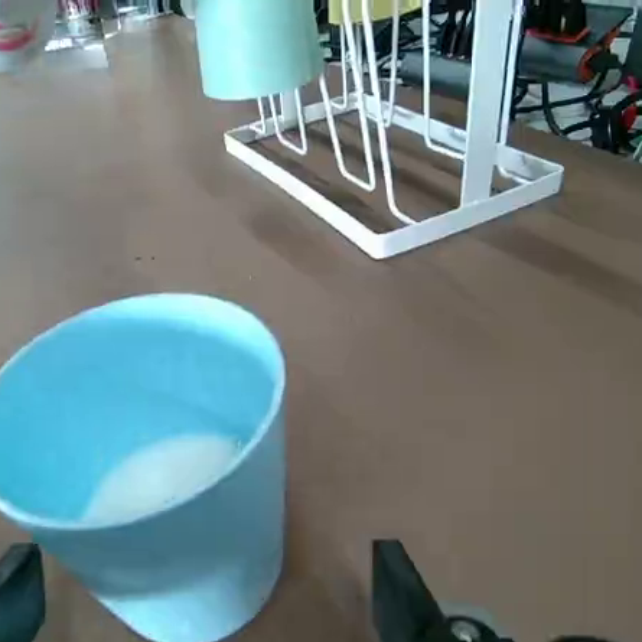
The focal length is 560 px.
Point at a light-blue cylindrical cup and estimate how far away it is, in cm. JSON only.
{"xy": [123, 439], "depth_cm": 18.1}
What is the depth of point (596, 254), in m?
0.279
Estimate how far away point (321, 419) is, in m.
0.227
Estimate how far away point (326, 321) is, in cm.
27.5
